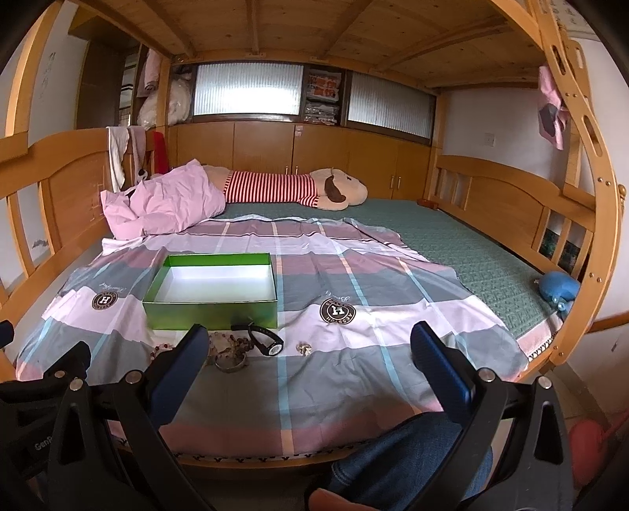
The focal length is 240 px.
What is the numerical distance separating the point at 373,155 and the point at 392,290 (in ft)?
4.049

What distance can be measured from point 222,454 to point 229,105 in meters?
1.675

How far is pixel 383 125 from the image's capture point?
4.905 feet

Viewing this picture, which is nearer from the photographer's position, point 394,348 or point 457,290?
point 394,348

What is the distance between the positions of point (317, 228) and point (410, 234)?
17.32 inches

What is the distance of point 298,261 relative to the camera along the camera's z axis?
72.8 centimetres

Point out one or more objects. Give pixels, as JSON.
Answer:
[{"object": "denim-clad knee", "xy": [408, 460]}]

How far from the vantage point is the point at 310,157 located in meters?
1.472

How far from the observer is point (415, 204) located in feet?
5.429

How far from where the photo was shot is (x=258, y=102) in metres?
1.314

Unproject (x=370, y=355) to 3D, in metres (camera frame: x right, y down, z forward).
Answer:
(0.112, 0.186, 0.419)

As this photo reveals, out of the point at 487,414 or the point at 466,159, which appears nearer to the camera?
the point at 487,414

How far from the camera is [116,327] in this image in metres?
0.367

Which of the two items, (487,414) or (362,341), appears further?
(362,341)

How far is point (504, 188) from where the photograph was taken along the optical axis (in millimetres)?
979

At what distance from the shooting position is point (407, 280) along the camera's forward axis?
0.657 metres

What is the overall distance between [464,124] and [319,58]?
1.079 meters

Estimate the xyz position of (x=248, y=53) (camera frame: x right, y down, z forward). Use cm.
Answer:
(-37.4, -121.3, 103.8)
